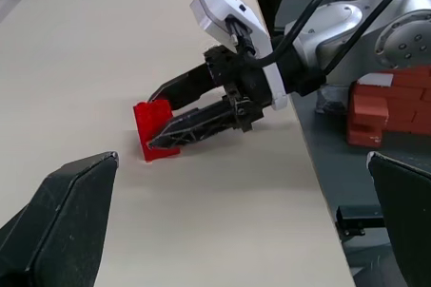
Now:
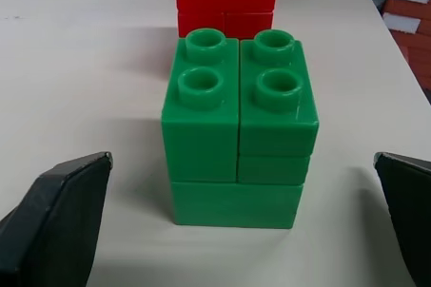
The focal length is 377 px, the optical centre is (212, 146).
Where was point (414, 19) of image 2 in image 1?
[388, 74]
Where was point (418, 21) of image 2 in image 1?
[391, 75]
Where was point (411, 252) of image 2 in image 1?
on the gripper
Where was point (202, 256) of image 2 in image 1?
out of view
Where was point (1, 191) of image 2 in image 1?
out of view
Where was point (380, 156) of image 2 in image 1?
on the gripper
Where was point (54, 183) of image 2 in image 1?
on the gripper
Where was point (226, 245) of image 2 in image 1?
out of view
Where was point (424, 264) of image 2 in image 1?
on the gripper
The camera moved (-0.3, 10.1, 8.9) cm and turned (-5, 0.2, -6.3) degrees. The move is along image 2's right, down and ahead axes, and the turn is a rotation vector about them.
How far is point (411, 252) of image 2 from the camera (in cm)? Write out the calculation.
Match in image 1: it moves with the camera, so can't triangulate
Estimated depth ≈ 8.1 cm
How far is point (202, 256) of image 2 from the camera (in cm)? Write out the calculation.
Match in image 1: out of view, so can't triangulate
Estimated depth ≈ 9.2 cm
